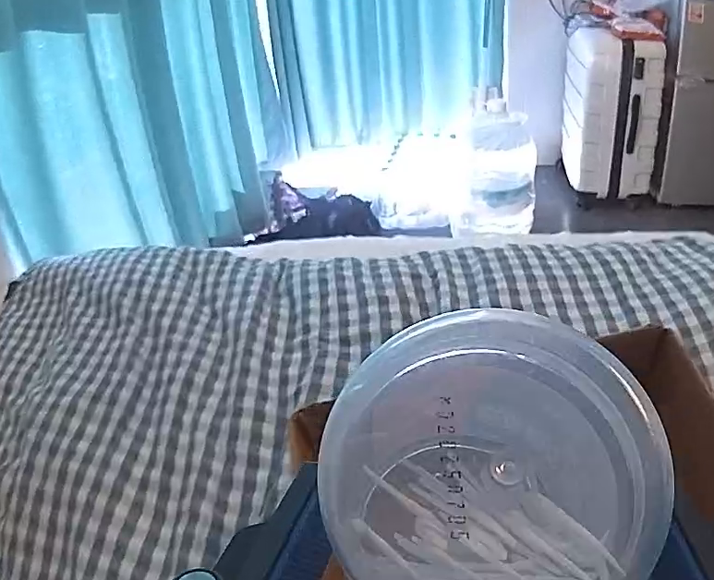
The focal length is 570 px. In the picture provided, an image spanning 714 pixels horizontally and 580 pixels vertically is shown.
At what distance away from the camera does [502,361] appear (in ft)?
0.30

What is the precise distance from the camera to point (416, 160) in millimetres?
1894

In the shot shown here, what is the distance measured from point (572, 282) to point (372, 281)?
18.4 centimetres

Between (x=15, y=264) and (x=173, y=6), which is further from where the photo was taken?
(x=173, y=6)

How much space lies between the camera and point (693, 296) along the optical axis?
0.41 meters

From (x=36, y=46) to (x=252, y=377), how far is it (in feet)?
2.81

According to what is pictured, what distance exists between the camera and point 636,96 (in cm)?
160.2

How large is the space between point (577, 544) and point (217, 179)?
1.72 m

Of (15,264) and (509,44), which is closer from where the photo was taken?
(15,264)

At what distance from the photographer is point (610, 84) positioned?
1607 mm

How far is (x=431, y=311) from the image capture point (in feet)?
1.61

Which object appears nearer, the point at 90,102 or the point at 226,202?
the point at 90,102

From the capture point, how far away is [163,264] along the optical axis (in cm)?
60.6

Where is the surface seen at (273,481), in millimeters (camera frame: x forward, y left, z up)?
(379, 62, -131)

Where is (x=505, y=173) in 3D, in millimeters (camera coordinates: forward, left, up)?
(1625, -431, 351)

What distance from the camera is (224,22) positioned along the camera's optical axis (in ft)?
5.31

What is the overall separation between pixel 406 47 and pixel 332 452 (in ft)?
7.46

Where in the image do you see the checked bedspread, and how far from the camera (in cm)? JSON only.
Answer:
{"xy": [136, 386], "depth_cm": 46.2}
